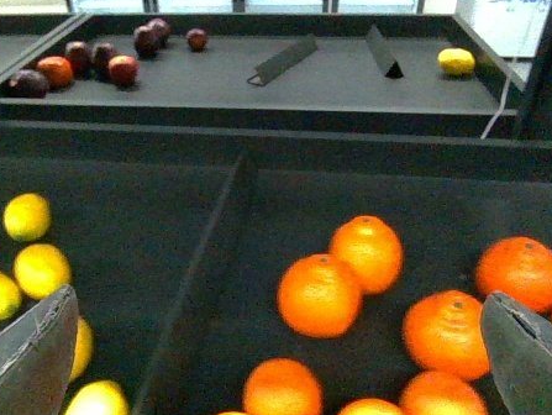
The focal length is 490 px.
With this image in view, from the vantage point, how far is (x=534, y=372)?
88 mm

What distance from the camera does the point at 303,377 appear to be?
494mm

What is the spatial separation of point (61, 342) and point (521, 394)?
0.274ft

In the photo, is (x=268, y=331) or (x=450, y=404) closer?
(x=450, y=404)

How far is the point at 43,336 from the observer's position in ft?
0.264

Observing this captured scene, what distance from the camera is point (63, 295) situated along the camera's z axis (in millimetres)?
90

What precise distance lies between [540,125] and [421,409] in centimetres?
62.7

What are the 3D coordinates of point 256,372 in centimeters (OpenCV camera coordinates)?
(-2.1, 16.8, 50.5)

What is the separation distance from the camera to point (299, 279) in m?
0.585

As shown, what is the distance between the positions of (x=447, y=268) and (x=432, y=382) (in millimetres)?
257

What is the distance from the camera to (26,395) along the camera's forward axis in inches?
3.00

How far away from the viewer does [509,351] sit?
3.73 inches

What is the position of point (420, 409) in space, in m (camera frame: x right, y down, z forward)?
(0.131, 0.185, 0.463)

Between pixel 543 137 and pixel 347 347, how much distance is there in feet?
1.876

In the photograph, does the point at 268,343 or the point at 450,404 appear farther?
the point at 268,343

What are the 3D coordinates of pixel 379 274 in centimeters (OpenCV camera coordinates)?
(12.9, 8.4, 63.1)

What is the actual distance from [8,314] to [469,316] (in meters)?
0.543

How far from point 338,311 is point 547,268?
0.251m

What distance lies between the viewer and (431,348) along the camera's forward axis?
0.519 m

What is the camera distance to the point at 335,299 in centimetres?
56.8
